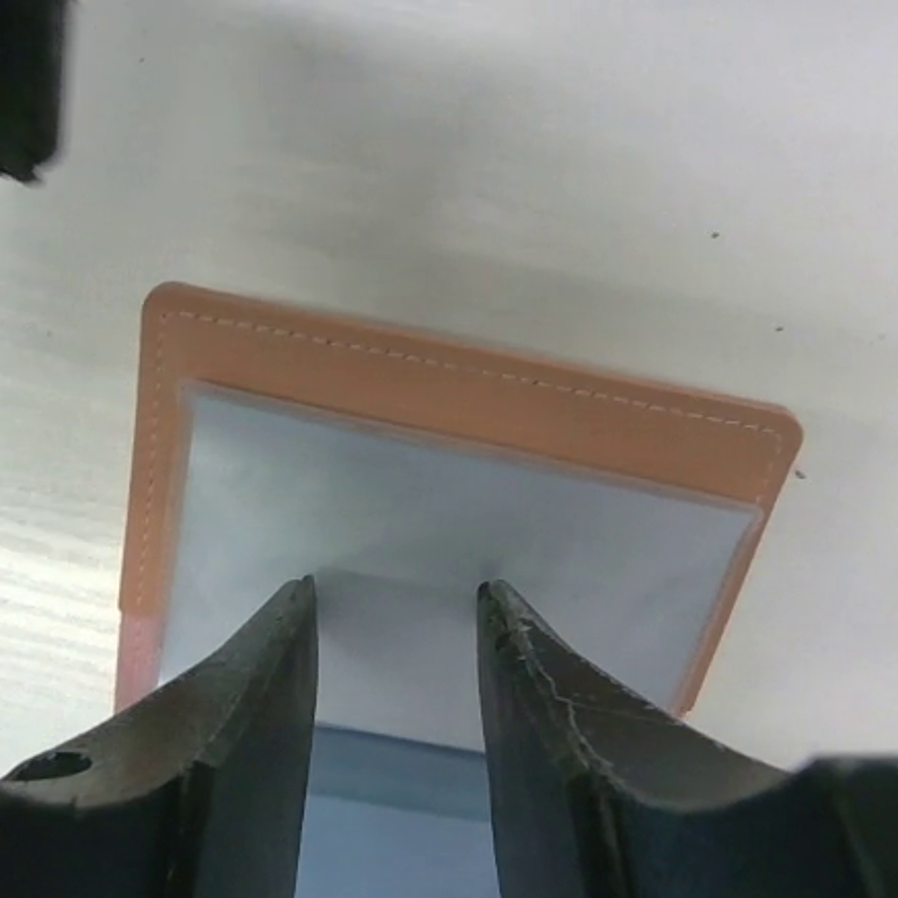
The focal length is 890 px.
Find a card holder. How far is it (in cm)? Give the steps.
Position in the image: (405, 463)
Opposite edges: (131, 493), (747, 569)
Size in pixels = sqrt((747 - 131)^2 + (569 - 493)^2) = 621 px
Real size ≈ 12.0 cm
Distance = focal length * real size / size in pixels = 890 * 12.0 / 621 = 17.2 cm
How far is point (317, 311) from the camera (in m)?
0.17
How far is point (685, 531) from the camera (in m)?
0.17
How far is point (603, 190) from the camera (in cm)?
17.5
